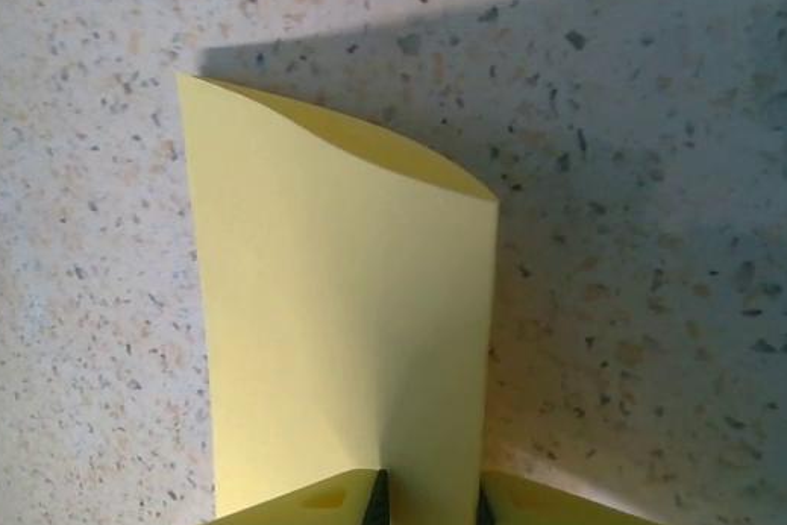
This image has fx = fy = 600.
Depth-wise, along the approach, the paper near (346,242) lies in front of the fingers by 2.1 cm.
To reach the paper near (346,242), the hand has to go left.
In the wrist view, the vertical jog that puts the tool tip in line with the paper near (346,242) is 3.4 cm up.
